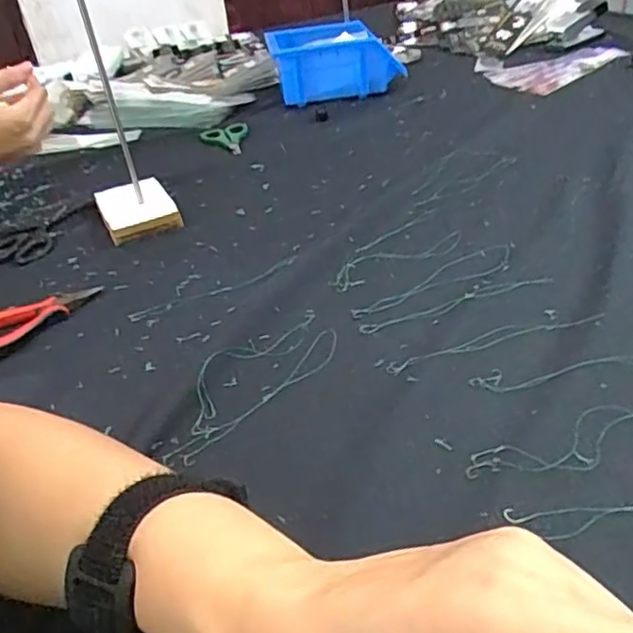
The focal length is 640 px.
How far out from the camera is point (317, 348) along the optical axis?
0.47 m

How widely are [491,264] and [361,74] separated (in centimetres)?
44.1

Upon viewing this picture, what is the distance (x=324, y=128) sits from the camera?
0.83 metres

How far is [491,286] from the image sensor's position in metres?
0.51

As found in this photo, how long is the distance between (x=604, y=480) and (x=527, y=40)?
854mm

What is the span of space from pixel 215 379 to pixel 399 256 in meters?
0.21

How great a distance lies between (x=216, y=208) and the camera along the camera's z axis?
66.8 cm

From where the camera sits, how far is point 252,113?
88.9 centimetres

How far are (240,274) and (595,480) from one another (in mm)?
323

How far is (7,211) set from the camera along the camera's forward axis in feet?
2.27

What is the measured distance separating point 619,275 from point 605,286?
0.02 m

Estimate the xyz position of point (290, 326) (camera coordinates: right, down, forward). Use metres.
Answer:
(-0.020, 0.008, 0.484)

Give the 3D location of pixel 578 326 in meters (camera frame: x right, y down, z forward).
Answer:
(0.183, 0.007, 0.450)

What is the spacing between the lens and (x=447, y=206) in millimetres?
626

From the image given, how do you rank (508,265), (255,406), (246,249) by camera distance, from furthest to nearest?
(246,249), (508,265), (255,406)

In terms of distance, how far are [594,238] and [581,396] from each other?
20.0cm

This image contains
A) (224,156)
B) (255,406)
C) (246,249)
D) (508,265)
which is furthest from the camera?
(224,156)

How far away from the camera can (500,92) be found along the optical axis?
0.89 m

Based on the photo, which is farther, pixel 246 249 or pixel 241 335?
pixel 246 249

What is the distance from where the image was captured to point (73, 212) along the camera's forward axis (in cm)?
67.4

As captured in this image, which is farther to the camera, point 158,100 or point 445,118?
point 158,100

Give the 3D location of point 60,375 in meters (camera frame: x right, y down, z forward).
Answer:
(-0.187, 0.043, 0.463)

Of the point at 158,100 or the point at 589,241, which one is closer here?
the point at 589,241
